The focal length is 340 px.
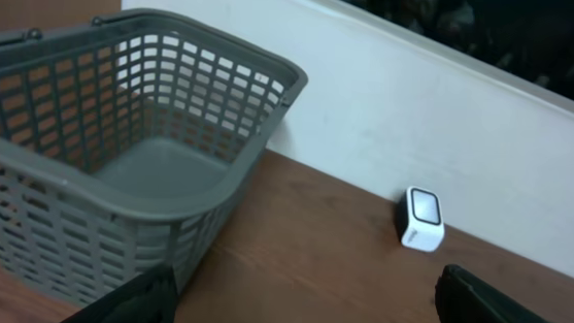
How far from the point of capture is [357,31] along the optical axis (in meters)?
0.67

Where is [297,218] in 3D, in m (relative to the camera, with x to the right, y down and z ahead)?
(0.022, 0.118, 0.696)

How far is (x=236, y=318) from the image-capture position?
49.0 centimetres

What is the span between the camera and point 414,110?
72.1 cm

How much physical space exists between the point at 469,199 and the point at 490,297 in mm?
831

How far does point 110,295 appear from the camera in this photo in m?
0.07

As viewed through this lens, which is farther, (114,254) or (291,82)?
(291,82)

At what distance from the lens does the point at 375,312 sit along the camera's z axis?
0.56 meters

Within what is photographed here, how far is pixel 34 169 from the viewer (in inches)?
9.37

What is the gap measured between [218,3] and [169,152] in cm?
33.2

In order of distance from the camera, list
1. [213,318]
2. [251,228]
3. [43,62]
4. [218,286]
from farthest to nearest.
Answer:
[251,228], [218,286], [213,318], [43,62]

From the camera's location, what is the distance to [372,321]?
0.55 m

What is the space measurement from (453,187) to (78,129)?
77.1 centimetres

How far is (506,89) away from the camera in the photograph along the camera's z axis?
651mm

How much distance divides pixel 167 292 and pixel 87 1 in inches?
32.50

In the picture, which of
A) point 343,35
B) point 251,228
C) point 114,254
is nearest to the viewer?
point 114,254

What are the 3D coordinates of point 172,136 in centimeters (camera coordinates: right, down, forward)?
(-24.0, -5.2, 71.7)

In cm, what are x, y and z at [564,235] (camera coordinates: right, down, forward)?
(67.8, 18.2, 77.5)

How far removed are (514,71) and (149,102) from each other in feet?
2.45

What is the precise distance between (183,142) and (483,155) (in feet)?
2.17

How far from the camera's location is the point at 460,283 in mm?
80

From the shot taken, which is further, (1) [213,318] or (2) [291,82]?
(2) [291,82]

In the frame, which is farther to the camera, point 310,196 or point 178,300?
point 310,196
